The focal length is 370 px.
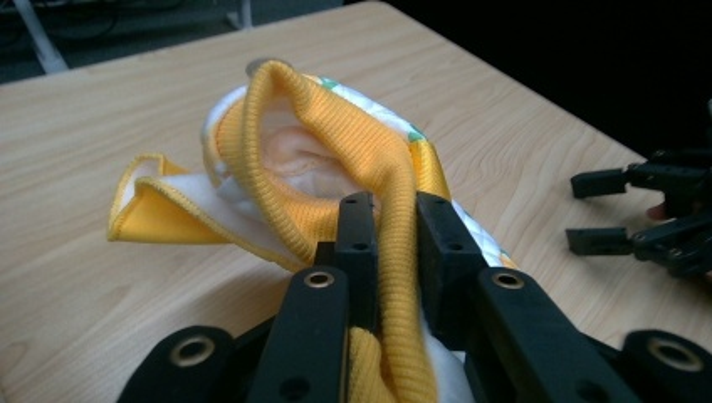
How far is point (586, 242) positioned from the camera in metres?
0.270

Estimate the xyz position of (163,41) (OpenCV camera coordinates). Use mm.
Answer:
(-776, -647, 1457)

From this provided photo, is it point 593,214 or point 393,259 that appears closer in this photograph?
point 393,259

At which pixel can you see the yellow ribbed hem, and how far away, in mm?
(395, 252), 91 mm

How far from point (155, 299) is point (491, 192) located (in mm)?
265

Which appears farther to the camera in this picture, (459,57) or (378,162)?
(459,57)

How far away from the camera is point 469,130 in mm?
369

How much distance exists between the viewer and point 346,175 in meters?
0.130

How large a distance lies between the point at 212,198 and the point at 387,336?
8.4cm

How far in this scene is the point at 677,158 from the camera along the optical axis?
0.281 meters

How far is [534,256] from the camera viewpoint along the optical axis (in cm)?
28.0

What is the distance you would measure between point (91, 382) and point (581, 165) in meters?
0.421

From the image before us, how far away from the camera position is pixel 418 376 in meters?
0.071

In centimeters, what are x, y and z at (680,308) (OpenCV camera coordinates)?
(24.4, 8.0, 27.2)

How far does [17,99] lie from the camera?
0.962 ft

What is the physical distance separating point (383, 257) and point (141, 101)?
1.035 feet

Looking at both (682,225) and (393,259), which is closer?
(393,259)

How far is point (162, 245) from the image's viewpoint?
23.6 centimetres
